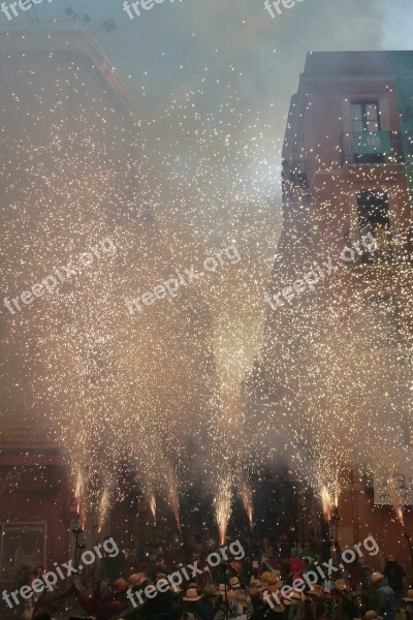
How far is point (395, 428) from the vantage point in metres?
13.5

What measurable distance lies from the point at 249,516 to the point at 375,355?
1573cm

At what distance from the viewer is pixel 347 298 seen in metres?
15.7

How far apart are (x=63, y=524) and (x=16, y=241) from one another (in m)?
13.0

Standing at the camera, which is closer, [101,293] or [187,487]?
[101,293]

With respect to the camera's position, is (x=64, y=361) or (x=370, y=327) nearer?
(x=370, y=327)

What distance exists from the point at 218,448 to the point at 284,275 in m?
12.9

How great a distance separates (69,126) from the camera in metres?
31.5

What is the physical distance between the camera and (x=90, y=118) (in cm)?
3481

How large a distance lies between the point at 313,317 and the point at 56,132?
64.2 feet

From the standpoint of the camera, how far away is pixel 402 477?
12.5 meters

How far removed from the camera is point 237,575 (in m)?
10.1

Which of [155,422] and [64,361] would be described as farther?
[155,422]

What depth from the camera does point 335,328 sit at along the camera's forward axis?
621 inches

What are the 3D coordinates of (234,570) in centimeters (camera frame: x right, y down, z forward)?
(44, 404, 989)

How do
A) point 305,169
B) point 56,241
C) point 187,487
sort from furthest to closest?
point 187,487
point 56,241
point 305,169

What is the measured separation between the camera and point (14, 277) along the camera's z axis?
23.5 metres

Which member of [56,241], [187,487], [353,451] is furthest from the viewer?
[187,487]

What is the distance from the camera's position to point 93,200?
2712 centimetres

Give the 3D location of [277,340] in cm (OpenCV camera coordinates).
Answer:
(253, 109, 2284)

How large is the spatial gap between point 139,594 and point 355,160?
1206 centimetres

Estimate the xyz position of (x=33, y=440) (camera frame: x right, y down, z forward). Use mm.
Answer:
(-4618, 3488, 17062)

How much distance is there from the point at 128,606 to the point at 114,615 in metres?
0.41
